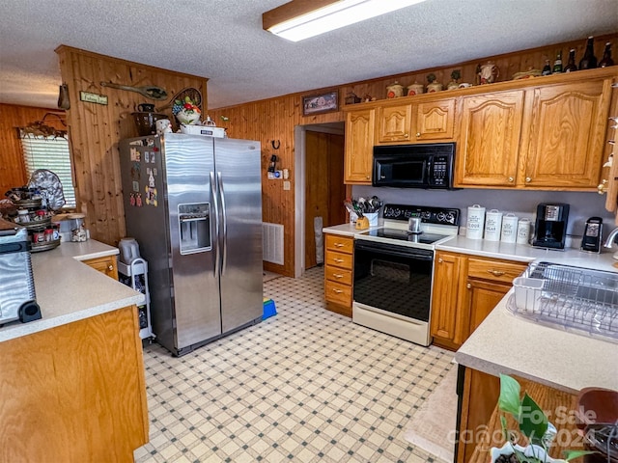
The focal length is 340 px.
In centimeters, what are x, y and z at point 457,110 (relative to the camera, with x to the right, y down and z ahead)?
(123, -100, 284)

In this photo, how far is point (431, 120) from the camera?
298 centimetres

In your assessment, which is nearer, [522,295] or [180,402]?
[522,295]

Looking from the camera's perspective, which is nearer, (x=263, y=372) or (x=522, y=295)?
(x=522, y=295)

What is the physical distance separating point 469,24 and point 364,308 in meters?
2.41

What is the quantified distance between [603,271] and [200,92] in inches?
145

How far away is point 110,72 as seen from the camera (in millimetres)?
2990

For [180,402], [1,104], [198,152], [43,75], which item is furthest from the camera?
[1,104]

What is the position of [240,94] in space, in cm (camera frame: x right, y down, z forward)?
(-85, -173, 430)

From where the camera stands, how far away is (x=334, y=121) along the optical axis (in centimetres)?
402

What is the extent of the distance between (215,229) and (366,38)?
187cm

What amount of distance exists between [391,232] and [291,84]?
78.8 inches

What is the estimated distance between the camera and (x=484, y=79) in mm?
2820

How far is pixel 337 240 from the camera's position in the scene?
3.46m

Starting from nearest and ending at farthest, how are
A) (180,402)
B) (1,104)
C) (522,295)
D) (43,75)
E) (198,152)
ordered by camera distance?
(522,295) → (180,402) → (198,152) → (43,75) → (1,104)

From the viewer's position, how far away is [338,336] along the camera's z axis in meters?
3.16

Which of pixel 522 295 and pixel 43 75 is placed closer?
pixel 522 295

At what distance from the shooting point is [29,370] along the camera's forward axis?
4.46ft

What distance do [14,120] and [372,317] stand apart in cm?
601

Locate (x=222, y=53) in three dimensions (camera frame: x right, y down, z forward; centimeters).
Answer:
(-71, -147, 284)

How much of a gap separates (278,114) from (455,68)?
2239 mm

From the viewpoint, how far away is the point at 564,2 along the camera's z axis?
1966 mm

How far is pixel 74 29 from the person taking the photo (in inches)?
93.3
